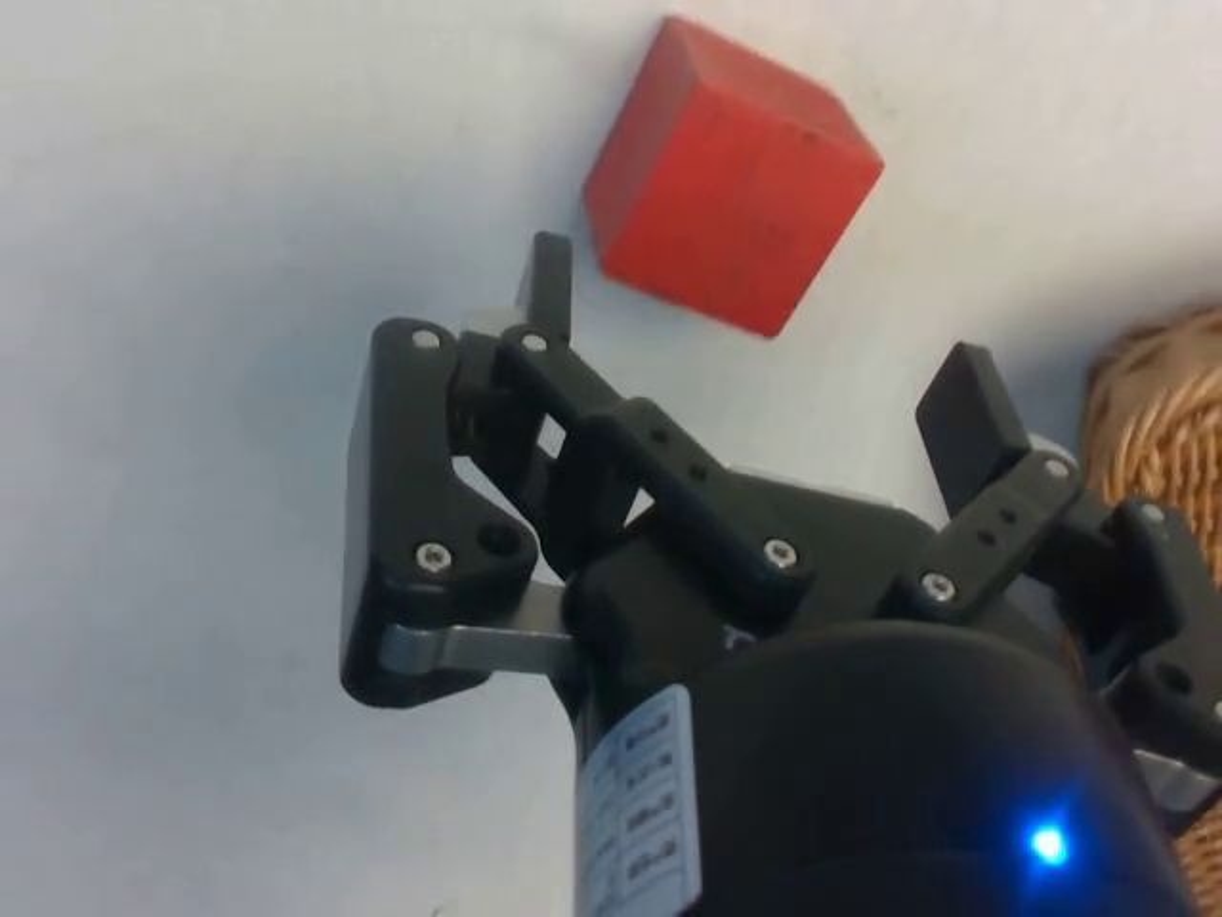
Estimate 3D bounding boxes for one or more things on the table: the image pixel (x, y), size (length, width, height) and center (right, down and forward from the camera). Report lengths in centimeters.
- red cube: [724, 180]; [5.0, 4.8, 5.3]; [2.6, -7.0, 28.1] cm

